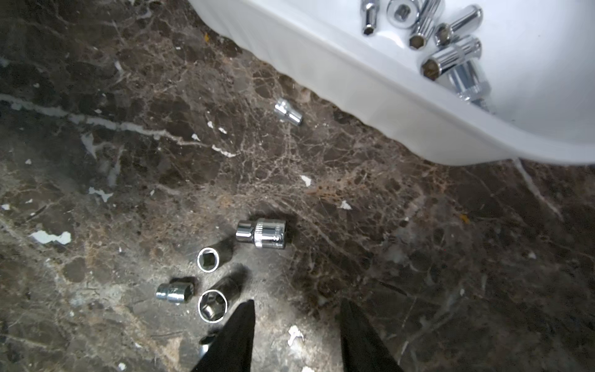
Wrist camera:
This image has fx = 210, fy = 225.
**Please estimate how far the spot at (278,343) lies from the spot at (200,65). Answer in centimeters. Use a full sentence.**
The distance of the spot at (278,343) from the spot at (200,65) is about 17.9 cm.

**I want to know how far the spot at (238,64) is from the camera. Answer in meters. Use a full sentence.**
In this image, the depth of the spot at (238,64) is roughly 0.144 m.

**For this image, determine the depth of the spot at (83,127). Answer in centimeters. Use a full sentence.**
The spot at (83,127) appears at a camera distance of 15.0 cm.

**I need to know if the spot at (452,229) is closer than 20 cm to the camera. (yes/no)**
Yes.

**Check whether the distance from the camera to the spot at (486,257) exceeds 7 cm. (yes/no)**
Yes.

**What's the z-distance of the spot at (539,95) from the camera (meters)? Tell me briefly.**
The spot at (539,95) is at a depth of 0.117 m.

